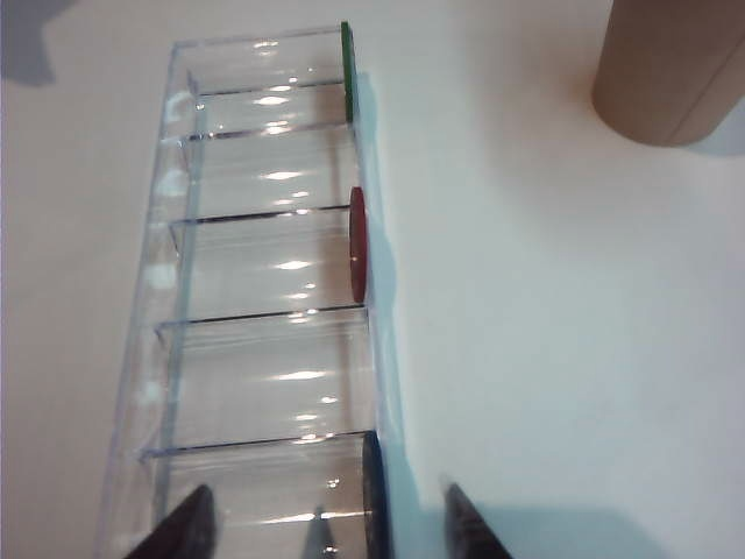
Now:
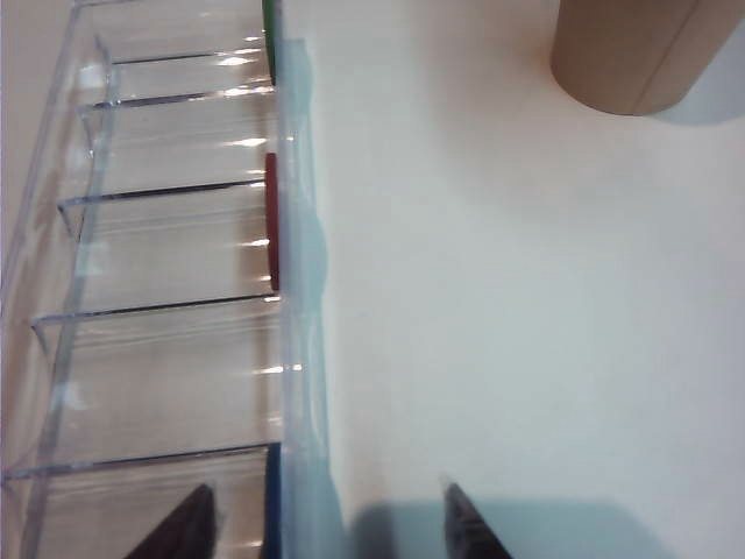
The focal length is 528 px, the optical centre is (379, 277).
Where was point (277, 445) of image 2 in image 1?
[372, 432]
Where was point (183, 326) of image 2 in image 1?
[275, 331]
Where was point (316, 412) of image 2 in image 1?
[391, 407]
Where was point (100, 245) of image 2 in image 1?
[201, 259]
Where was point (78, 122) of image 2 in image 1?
[177, 152]
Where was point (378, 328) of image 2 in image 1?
[443, 336]
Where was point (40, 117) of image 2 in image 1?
[139, 145]
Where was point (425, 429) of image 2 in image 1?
[486, 423]
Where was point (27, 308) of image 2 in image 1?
[143, 314]
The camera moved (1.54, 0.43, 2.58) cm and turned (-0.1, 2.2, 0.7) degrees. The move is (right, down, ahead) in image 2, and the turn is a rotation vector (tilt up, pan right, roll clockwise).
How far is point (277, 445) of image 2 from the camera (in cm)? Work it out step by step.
In image 1: (372, 432)
Lens distortion: small
With the camera's turn undone = (372, 432) rotated by (0.1, -2.2, -0.7) degrees = (354, 431)
Disparity in x = 354 - 277 = 77 px
Pixels from centre = 354 - 379 = -25 px
Depth = (focal length * move right - pixels from centre * move ahead) / disparity = (528 * 1.54 - (-25) * 2.58) / 77 = (813.12 - (-64.5)) / 77 = 877.62 / 77 = 11.4 cm
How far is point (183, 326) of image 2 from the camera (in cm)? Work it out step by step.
In image 1: (275, 331)
Lens distortion: small
With the camera's turn undone = (275, 331) rotated by (0.1, -2.2, -0.7) degrees = (254, 332)
Disparity in x = 254 - 183 = 71 px
Pixels from centre = 254 - 379 = -125 px
Depth = (focal length * move right - pixels from centre * move ahead) / disparity = (528 * 1.54 - (-125) * 2.58) / 71 = (813.12 - (-322.5)) / 71 = 1135.62 / 71 = 16.0 cm
